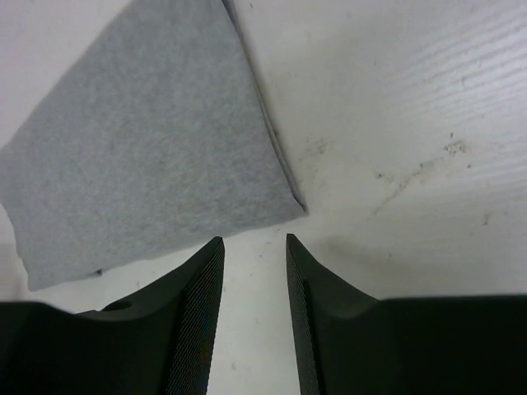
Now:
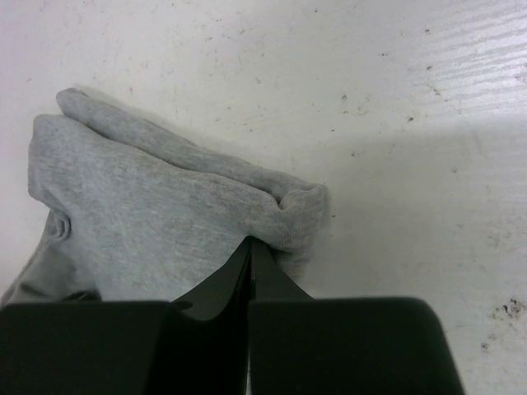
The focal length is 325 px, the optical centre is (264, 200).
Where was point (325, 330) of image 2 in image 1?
on the gripper
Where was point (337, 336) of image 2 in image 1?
on the gripper
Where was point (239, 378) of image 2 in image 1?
on the gripper
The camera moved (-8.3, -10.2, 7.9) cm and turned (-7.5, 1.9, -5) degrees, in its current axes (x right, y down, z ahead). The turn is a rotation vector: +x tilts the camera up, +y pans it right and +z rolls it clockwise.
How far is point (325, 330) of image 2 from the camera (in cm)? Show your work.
Same point in image 1: it moves with the camera, so can't triangulate
Estimated depth ≈ 3.2 cm
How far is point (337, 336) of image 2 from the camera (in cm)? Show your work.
Same point in image 1: it moves with the camera, so can't triangulate
Estimated depth ≈ 3.1 cm
